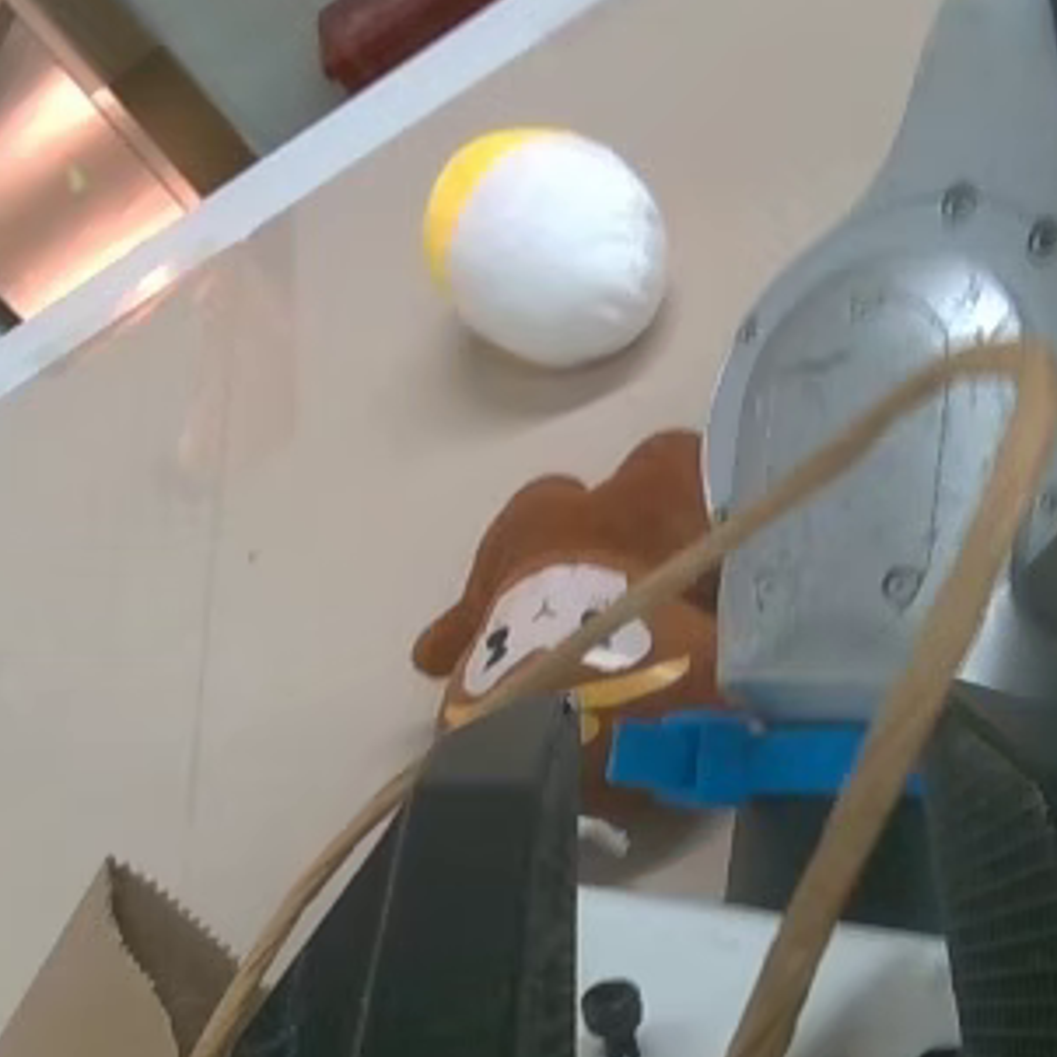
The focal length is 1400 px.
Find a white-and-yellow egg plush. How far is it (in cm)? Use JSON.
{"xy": [544, 232], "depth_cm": 41.1}
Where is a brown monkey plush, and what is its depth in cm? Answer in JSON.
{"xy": [568, 540], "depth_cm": 32.3}
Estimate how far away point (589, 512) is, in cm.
33.0
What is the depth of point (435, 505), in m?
0.417
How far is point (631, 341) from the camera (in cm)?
41.9
